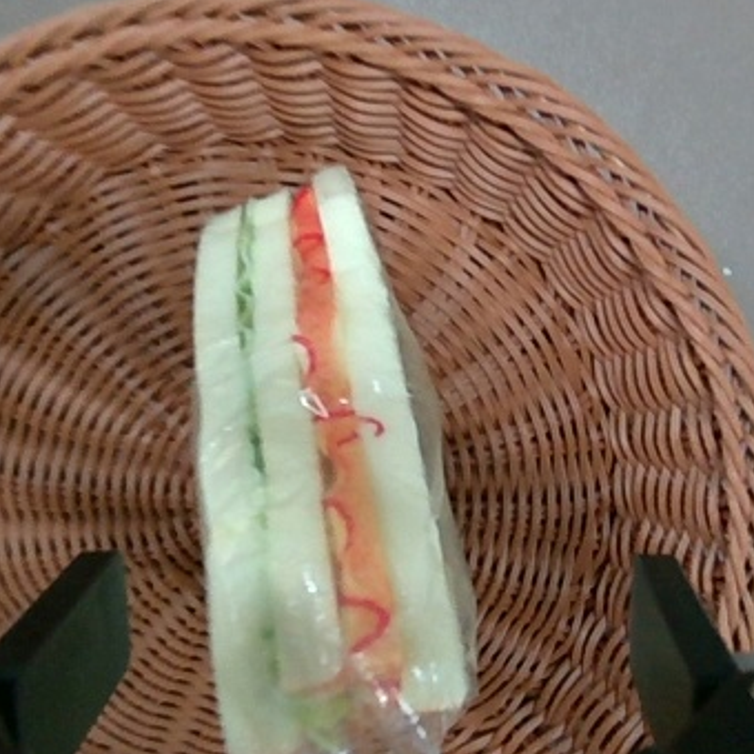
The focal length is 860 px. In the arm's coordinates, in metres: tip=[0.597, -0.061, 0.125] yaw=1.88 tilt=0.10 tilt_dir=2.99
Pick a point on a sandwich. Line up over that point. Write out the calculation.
Sandwich: pixel (313, 504)
Spot straight below the gripper: (387, 550)
Error right in the picture ≈ -0.015 m
Error up in the picture ≈ 0.008 m
Picture right, in the arm's axes = (cos(yaw), sin(yaw)) = (cos(1.88), sin(1.88)) = (-0.304, 0.953)
Picture up, in the arm's axes = (-sin(yaw), cos(yaw)) = (-0.953, -0.304)
Move = error right × picture right + error up × picture up = -0.015 × (-0.304, 0.953) + 0.008 × (-0.953, -0.304) = (-0.003, -0.017) m
New position = tip + move = (0.597, -0.061) + (-0.003, -0.017) = (0.594, -0.078) m
Length of the move = √((-0.003)² + (-0.017)²) = 0.017 m
Lined up already (within 0.02 m)? 0.017 < 0.02, so yes
